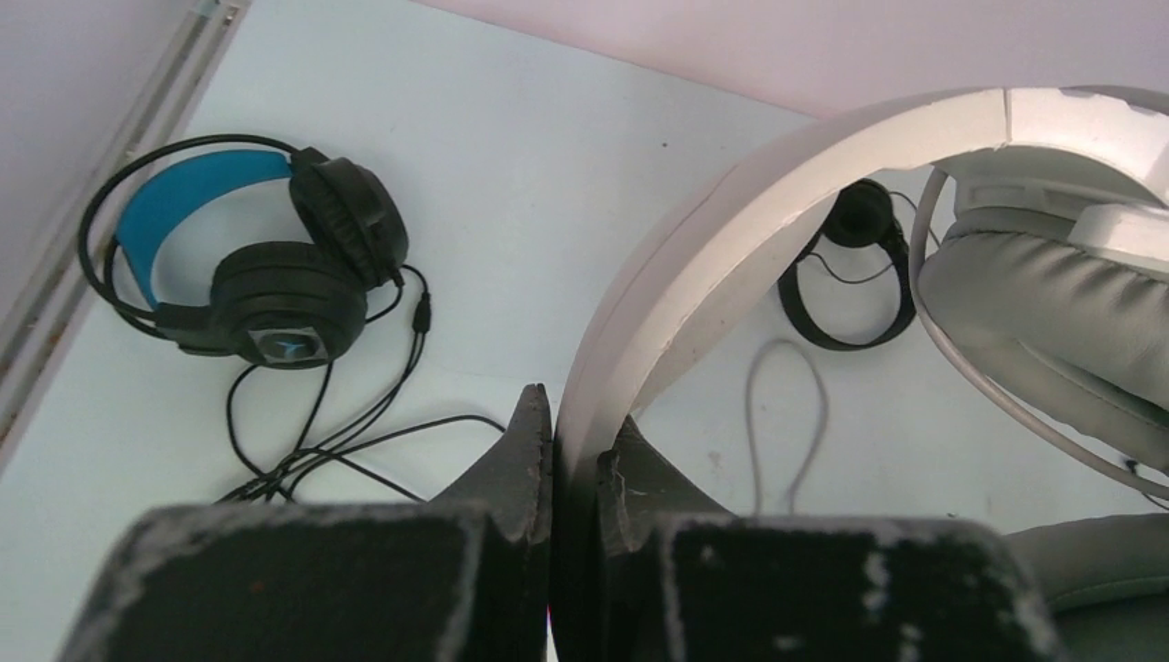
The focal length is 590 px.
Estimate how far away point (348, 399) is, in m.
0.454
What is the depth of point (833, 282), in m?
0.614
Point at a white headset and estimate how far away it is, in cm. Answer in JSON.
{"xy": [1041, 286], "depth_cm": 11.9}
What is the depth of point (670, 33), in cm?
63.8
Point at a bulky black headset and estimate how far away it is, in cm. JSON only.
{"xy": [281, 316], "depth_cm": 37.8}
